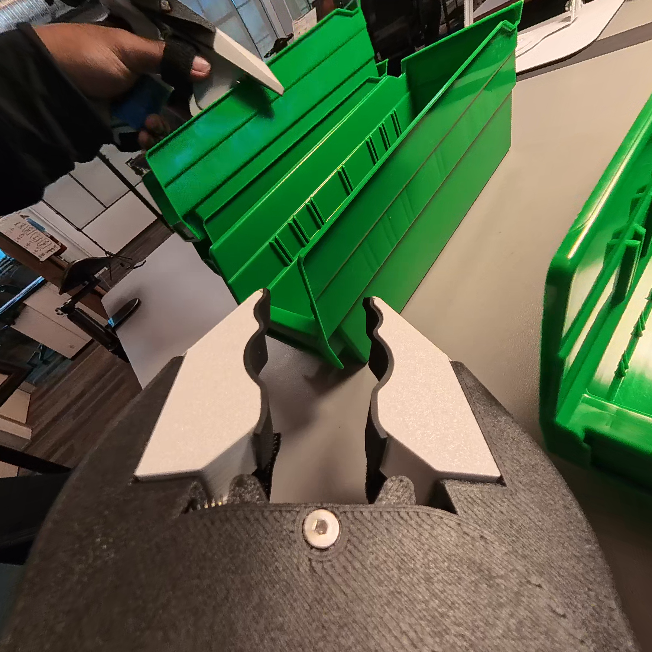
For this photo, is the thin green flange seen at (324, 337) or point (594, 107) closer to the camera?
thin green flange seen at (324, 337)
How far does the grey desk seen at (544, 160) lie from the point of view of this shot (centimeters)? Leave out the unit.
25.5
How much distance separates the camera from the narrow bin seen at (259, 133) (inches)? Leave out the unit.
10.7
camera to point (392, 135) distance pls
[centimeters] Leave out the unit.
29.1
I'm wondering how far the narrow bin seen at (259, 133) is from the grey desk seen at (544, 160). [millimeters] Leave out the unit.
250
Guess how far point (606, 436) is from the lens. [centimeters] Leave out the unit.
8.8
